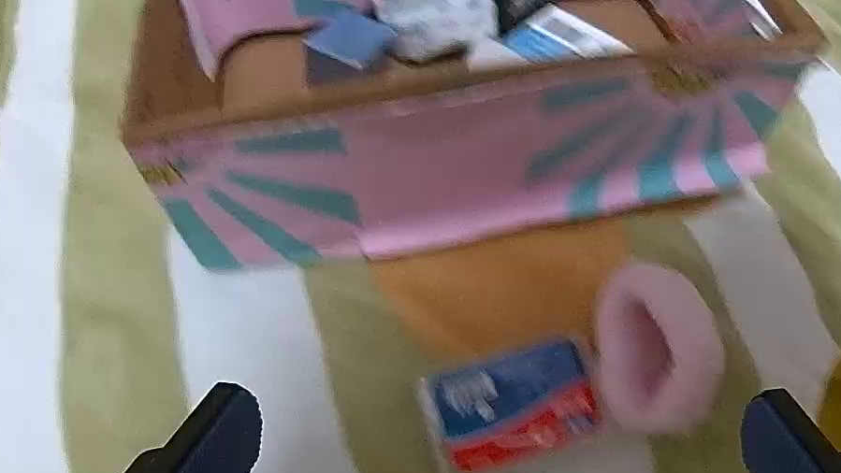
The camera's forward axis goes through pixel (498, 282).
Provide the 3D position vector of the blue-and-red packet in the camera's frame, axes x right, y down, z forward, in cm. (0.4, 7.5, 23.3)
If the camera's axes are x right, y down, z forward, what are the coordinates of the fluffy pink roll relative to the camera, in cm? (6.5, 5.7, 24.2)
